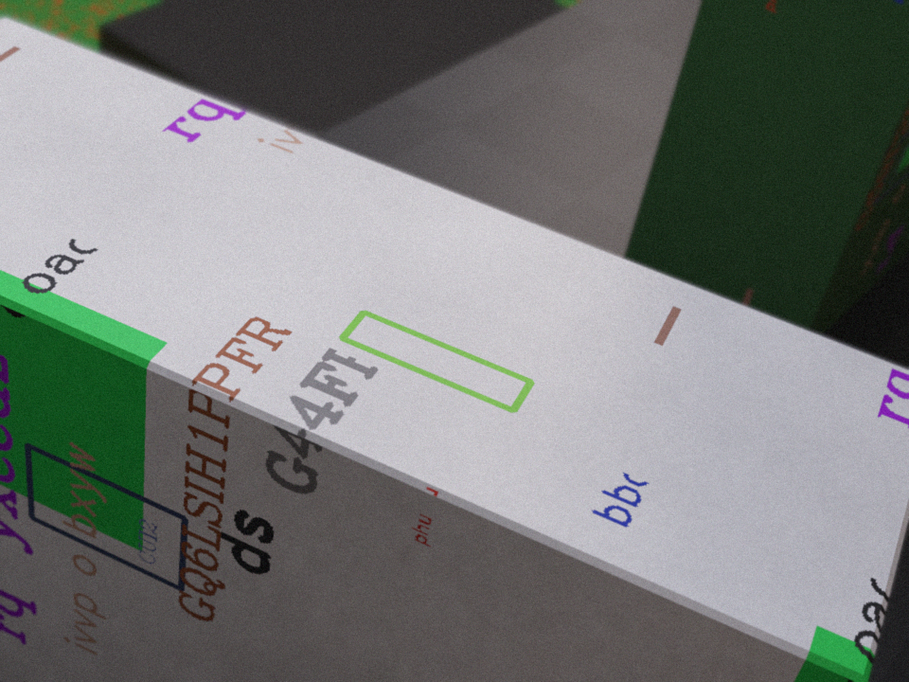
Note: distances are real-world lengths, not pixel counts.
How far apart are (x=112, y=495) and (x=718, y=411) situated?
88mm

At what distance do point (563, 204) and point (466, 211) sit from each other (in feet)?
0.57

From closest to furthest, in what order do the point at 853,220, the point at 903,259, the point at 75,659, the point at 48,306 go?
the point at 48,306 → the point at 75,659 → the point at 853,220 → the point at 903,259

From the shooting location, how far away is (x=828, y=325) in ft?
1.20

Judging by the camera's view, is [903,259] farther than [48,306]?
Yes

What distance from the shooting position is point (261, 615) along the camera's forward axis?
20.5cm

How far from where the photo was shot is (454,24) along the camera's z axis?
6.401 ft

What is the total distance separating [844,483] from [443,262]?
0.07 meters

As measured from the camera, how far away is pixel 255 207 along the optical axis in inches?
8.39

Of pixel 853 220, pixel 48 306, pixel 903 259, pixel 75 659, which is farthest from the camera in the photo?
pixel 903 259

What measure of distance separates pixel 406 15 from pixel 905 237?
162.8cm

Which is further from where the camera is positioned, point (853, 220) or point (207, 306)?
point (853, 220)

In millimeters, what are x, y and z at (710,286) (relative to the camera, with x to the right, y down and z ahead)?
(66, -14, 361)

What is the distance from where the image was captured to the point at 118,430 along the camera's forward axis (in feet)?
0.64

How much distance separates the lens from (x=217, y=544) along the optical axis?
0.20 meters

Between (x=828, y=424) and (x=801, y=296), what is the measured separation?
0.504ft

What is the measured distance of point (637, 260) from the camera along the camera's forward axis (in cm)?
37.2

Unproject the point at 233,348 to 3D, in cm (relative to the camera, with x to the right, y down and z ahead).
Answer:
(-3.0, 0.1, 18.9)

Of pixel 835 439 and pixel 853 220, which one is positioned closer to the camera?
pixel 835 439

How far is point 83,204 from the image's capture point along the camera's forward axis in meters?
0.21

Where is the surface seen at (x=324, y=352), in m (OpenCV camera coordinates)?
(-0.018, 0.002, 0.191)

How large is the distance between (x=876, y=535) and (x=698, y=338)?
0.132ft

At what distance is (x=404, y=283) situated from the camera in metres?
0.20
